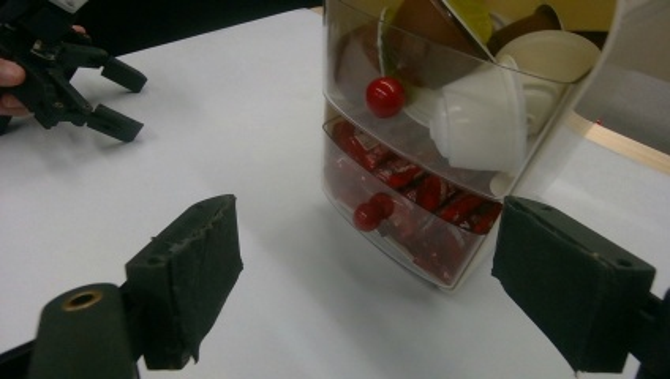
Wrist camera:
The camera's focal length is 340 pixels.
Q: What's the distance between the red knob at (384, 97) and the spot at pixel (218, 171)?
[A] 0.12 m
[B] 0.05 m
[C] 0.07 m
[D] 0.20 m
A: [D] 0.20 m
Q: farther from camera: the red knob at (384, 97) or the spot at pixel (272, 76)?
[A] the spot at pixel (272, 76)
[B] the red knob at (384, 97)
A: [A] the spot at pixel (272, 76)
Q: Looking at this photo, what's the depth of the spot at pixel (357, 352)?
[A] 0.11 m
[B] 0.21 m
A: [B] 0.21 m
Q: Estimate how far from the lens the spot at pixel (261, 155) is.
[A] 0.16 m
[B] 0.32 m
A: [B] 0.32 m
